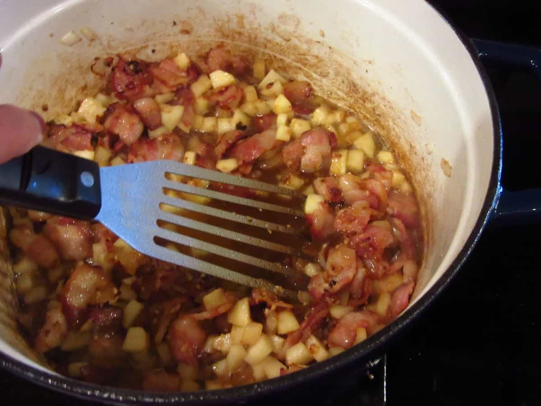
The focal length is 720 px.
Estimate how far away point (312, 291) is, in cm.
39.9
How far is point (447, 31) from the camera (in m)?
0.380
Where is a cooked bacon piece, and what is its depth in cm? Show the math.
Pixel: (84, 292)
Opposite edges: (65, 316), (103, 271)
Size in pixels = √((103 - 65)² + (316 - 271)²) = 59 px
Physical size ≈ 3.2 cm
Depth = focal length × physical size / size in pixels = 720 × 3.2 / 59 = 39.1 cm
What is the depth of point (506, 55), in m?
0.374
